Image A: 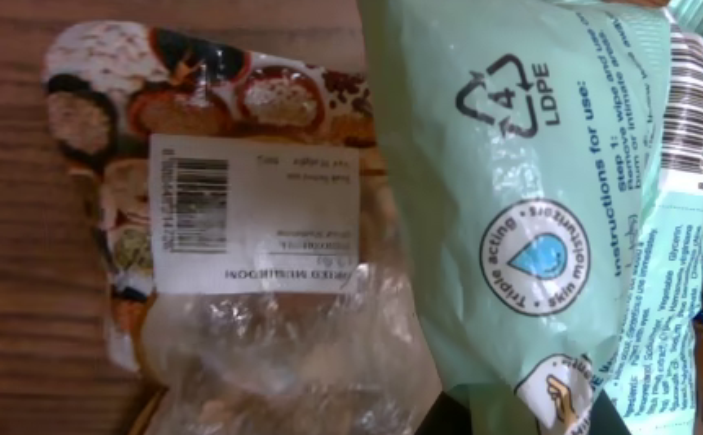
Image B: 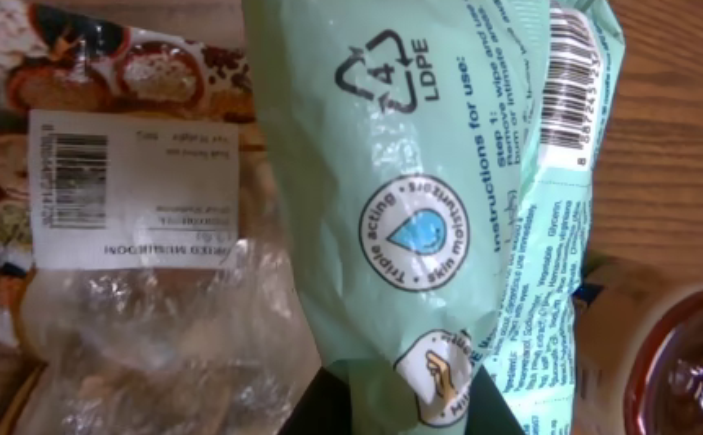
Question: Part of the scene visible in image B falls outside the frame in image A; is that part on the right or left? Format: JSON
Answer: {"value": "right"}

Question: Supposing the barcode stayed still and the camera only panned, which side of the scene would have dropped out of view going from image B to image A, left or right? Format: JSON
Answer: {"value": "right"}

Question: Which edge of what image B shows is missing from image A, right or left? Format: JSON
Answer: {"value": "right"}

